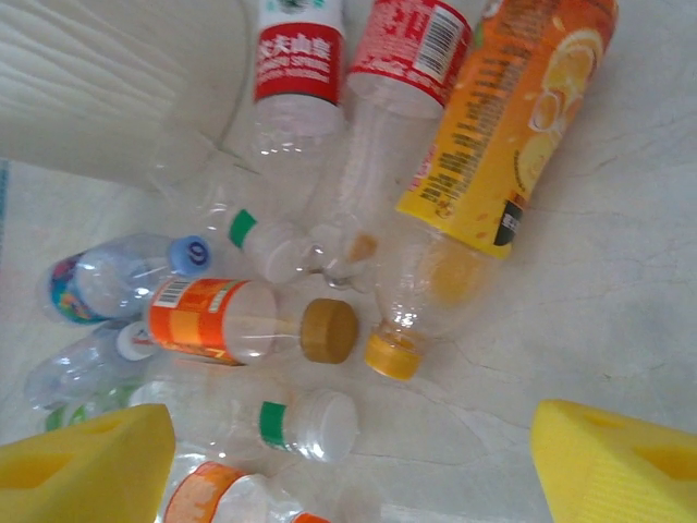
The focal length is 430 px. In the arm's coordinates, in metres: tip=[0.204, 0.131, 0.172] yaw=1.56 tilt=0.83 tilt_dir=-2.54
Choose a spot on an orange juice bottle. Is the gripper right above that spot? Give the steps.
Orange juice bottle: pixel (501, 142)
Going straight down, the gripper lands at: (513, 374)
Offset right in the picture ≈ 0.016 m, ignoring height (the point only appears left of the landing spot because of the viewpoint)
Offset up in the picture ≈ 0.105 m
Picture right, in the arm's axes = (cos(yaw), sin(yaw)) = (cos(1.56), sin(1.56)) = (0.011, 1.000)
Picture up, in the arm's axes = (-sin(yaw), cos(yaw)) = (-1.000, 0.011)
Move = offset right × picture right + offset up × picture up = 0.016 × (0.011, 1.000) + 0.105 × (-1.000, 0.011) = (-0.105, 0.017) m
Goal = tip + move = (0.204, 0.131) + (-0.105, 0.017) = (0.099, 0.148) m
Distance to move = √((-0.105)² + 0.017²) = 0.106 m
Lined up (within 0.02 m)? 0.106 ≥ 0.02, so no
